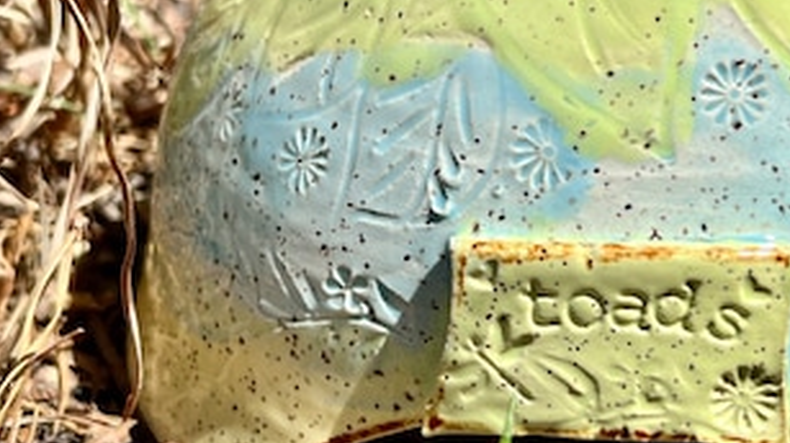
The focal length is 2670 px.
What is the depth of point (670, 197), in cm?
41.9
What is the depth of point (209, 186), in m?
0.450
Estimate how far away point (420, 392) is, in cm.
43.1
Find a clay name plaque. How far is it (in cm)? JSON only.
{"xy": [621, 341], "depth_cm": 41.9}
